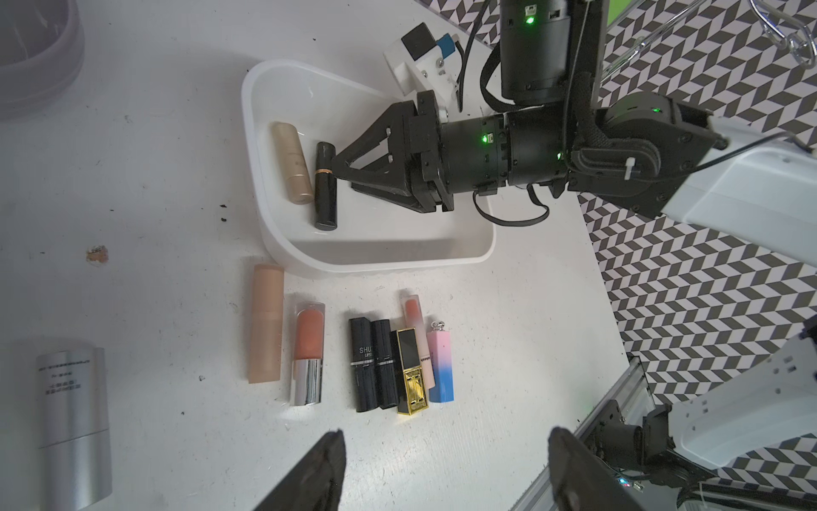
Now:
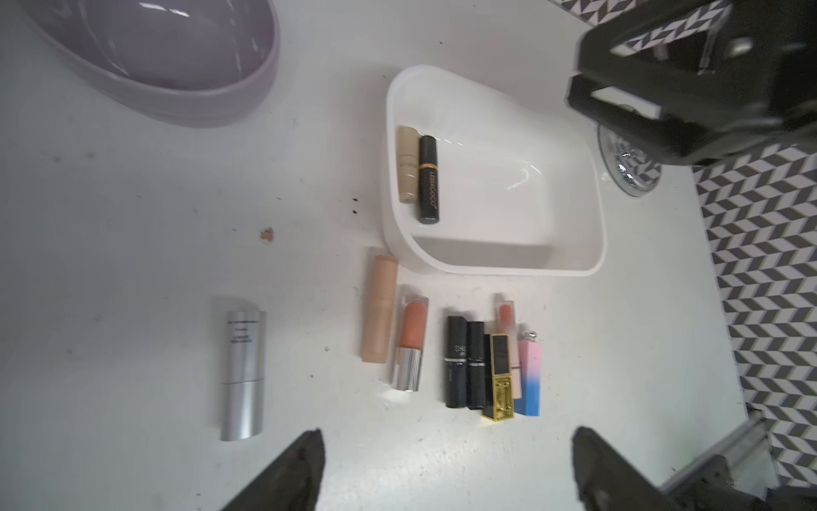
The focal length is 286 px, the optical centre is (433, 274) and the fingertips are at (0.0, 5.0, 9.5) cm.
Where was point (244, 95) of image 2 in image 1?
[34, 79]
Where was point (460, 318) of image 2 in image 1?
[362, 319]
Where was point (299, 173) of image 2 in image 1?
[141, 179]
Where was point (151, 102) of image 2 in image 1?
out of view
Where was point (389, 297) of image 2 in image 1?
[277, 308]
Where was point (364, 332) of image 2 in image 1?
[249, 351]
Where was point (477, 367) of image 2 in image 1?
[386, 365]
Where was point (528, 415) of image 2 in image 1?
[444, 402]
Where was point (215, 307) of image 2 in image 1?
[22, 353]
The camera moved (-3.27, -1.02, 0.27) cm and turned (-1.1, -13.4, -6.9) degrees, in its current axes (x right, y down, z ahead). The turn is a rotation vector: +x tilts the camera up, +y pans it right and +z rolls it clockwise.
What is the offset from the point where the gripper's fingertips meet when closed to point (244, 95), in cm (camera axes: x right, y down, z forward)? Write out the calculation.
Match in image 1: (34, 79)
Lens distortion: small
Without the rotation = (34, 79) rotated by (1.1, 13.4, 6.9) degrees = (200, 83)
Shift in x = 200 - 244 = -44 px
Pixels from centre = 200 - 433 = -233 px
Depth = (focal length * move right - pixels from centre * move ahead) / shift = (286 * (-3.27) - (-233) * 0.27) / (-44) = (-935.22 - (-62.91)) / (-44) = -872.31 / (-44) = 19.8 cm
Right of the camera ~ -13.2 cm
Down from the camera ~ -11.7 cm
Offset = (right, down, depth) - fingertips = (-13.2, -11.7, 19.8) - (0.0, 5.0, 9.5) = (-13.2, -16.7, 10.3) cm
Would the fingertips close on that exact spot? no
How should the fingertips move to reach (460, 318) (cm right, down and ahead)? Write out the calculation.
Match in image 1: (362, 319)
Lens distortion: small
Without the rotation = (362, 319) rotated by (1.1, 13.4, 6.9) degrees = (426, 307)
Shift in x = 426 - 460 = -34 px
Pixels from centre = 426 - 433 = -7 px
Depth = (focal length * move right - pixels from centre * move ahead) / shift = (286 * (-3.27) - (-7) * 0.27) / (-34) = (-935.22 - (-1.89)) / (-34) = -933.33 / (-34) = 27.5 cm
Right of the camera ~ 2.6 cm
Down from the camera ~ 3.9 cm
Offset = (right, down, depth) - fingertips = (2.6, 3.9, 27.5) - (0.0, 5.0, 9.5) = (2.6, -1.1, 18.0) cm
Would the fingertips close on that exact spot? no
